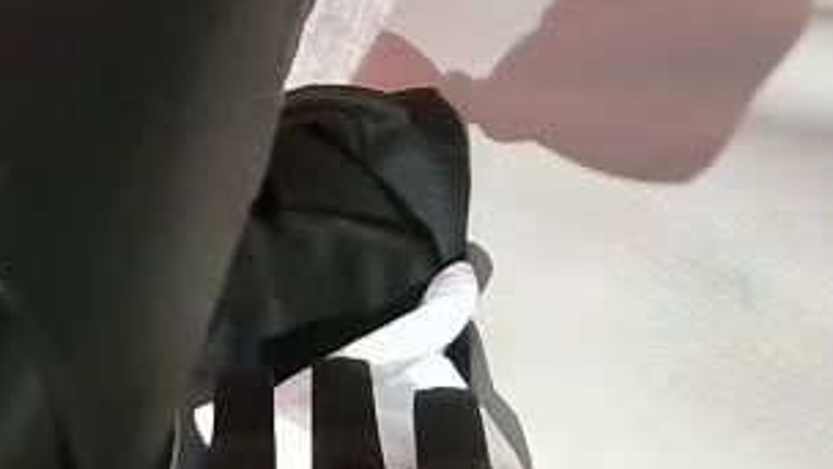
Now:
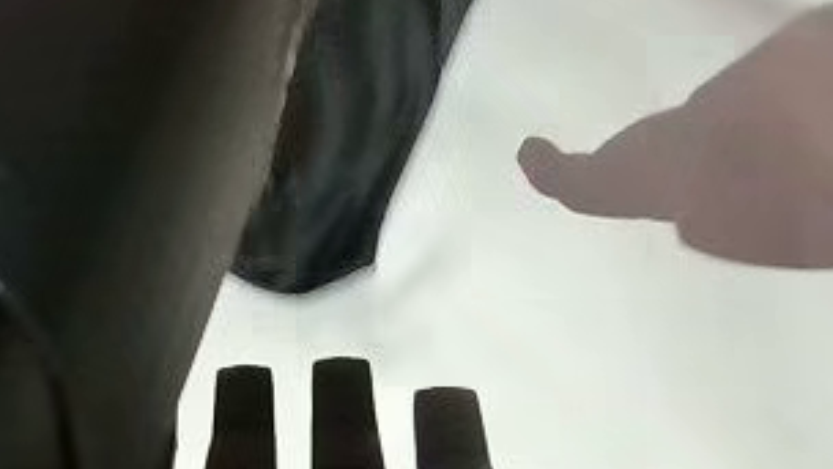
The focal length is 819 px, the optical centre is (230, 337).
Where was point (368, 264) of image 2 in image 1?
out of view
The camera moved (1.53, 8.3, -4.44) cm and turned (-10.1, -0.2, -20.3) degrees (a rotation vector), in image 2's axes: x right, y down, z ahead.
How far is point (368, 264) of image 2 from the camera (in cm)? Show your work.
Same point in image 1: out of view, so can't triangulate
Estimated depth: about 41.0 cm
